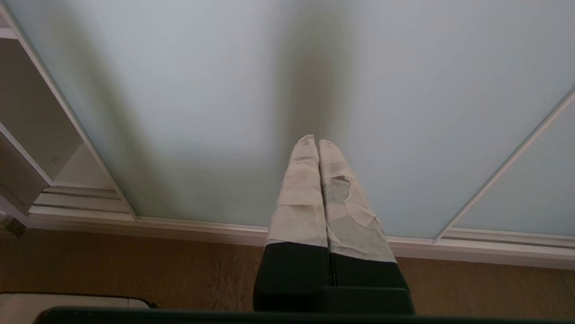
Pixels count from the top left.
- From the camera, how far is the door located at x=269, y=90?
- 46.4 centimetres
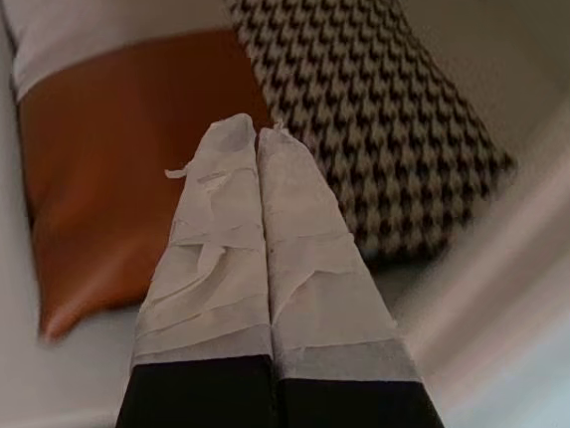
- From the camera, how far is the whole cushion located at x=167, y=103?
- 48.8 centimetres
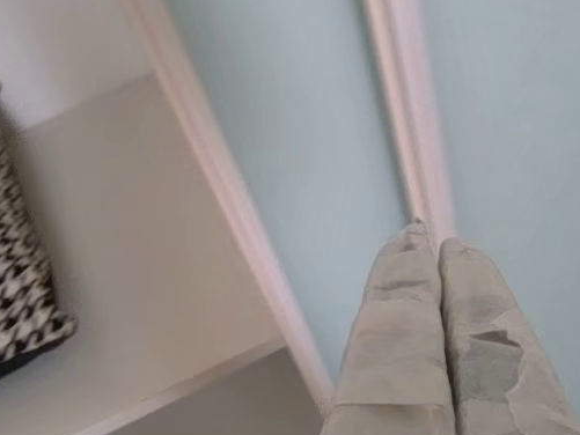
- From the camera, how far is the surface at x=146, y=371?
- 64.1 centimetres
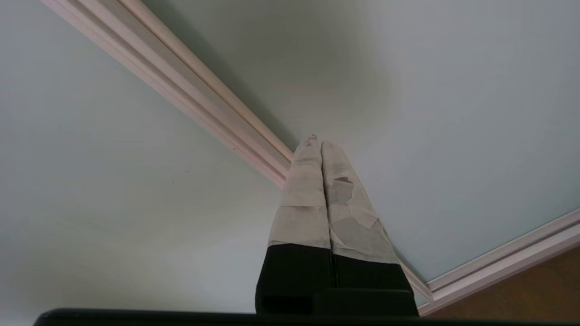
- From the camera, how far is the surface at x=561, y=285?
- 74.5 centimetres
